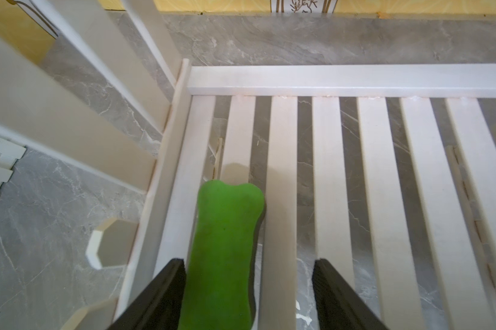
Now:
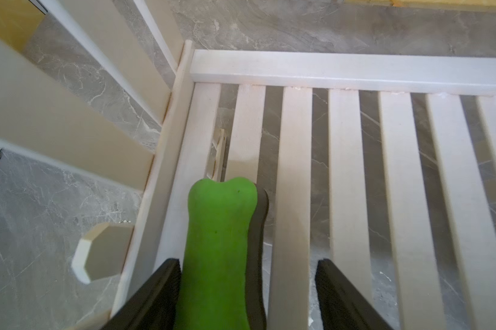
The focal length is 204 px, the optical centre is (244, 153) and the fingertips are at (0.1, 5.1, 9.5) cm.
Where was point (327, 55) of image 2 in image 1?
[310, 67]
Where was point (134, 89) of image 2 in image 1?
[138, 101]
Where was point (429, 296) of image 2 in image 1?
[405, 279]
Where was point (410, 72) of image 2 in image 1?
[385, 79]
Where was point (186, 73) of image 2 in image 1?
[184, 87]
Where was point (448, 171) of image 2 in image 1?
[420, 165]
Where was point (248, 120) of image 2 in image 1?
[240, 127]
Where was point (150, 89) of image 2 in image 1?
[152, 101]
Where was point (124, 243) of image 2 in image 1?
[130, 238]
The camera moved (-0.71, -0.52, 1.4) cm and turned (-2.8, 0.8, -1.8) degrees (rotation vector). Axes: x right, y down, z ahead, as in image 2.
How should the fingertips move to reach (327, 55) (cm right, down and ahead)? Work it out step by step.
Match in image 1: (310, 67)
Lens distortion: small
Corrected for the turn = (310, 67) rotated by (2.8, -0.8, 1.8) degrees = (311, 58)
Disparity in x = 311 - 327 = -16 px
Pixels from centre = 311 - 244 = 67 px
Depth = (focal length · move right - pixels from centre · move ahead) / disparity = (204 · (-0.71) - 67 · 1.4) / (-16) = (-144.84 - 93.8) / (-16) = -238.64 / (-16) = 14.9 cm
Right of the camera ≈ 6.0 cm
Down from the camera ≈ -6.7 cm
From the fingertips = (right, down, depth) - fingertips = (6.0, -6.7, 14.9) - (0.1, 5.1, 9.5) = (5.9, -11.8, 5.4) cm
Between the fingers? no
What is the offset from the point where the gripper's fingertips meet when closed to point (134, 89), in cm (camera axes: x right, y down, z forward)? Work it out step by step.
Match in image 1: (138, 101)
Lens distortion: small
Corrected for the turn = (138, 101) rotated by (2.8, -0.8, 1.8) degrees = (135, 86)
Disparity in y = 86 - 89 = -3 px, too small to triangulate
Estimated depth ≈ 9.9 cm
Right of the camera ≈ -5.3 cm
Down from the camera ≈ -2.9 cm
From the fingertips = (right, down, depth) - fingertips = (-5.3, -2.9, 9.9) - (0.1, 5.1, 9.5) = (-5.4, -8.0, 0.4) cm
Between the fingers? no
